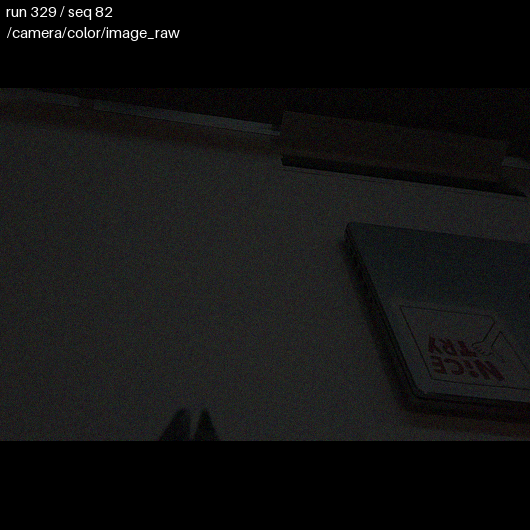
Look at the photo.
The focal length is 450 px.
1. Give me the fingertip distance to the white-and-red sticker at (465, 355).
Looks like 29.5cm.
